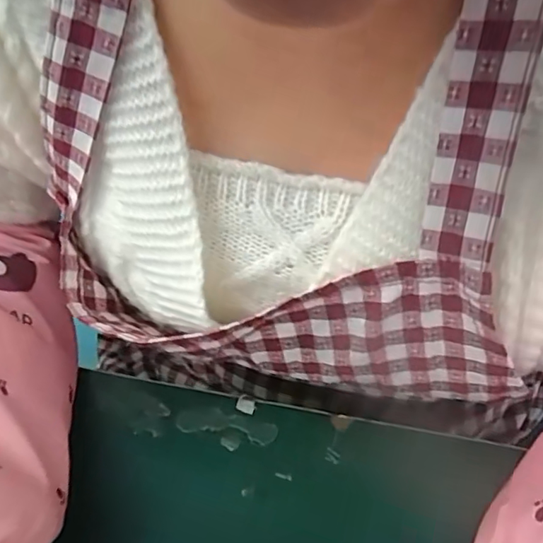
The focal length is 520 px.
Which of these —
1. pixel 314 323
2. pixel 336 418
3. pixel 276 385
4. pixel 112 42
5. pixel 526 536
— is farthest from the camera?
pixel 276 385

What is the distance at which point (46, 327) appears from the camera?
0.865ft

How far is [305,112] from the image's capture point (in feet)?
0.670

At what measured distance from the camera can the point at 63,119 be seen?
21.0cm

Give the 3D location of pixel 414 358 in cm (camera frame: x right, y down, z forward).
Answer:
(6.2, 3.8, 22.8)

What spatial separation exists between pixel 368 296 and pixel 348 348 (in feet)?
0.101

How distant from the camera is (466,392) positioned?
0.235 meters

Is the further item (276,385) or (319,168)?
(276,385)

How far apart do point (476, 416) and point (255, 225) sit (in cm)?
21.1

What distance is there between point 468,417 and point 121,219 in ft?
0.811

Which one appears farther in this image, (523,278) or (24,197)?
(24,197)

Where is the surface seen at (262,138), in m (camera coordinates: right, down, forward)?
(-0.004, -0.054, 0.214)

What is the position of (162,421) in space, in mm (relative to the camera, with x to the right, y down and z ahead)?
(-56, 77, 270)

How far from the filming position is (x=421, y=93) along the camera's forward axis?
18.0 centimetres

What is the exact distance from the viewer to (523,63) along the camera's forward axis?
154mm

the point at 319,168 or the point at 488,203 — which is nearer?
the point at 488,203

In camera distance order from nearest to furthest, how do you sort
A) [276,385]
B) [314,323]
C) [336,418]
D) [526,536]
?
1. [526,536]
2. [314,323]
3. [336,418]
4. [276,385]

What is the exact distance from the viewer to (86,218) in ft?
0.814

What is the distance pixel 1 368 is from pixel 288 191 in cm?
14.1

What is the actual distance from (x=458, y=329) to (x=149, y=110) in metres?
0.150

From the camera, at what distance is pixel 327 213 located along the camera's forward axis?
0.215 metres

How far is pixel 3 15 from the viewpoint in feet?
0.624
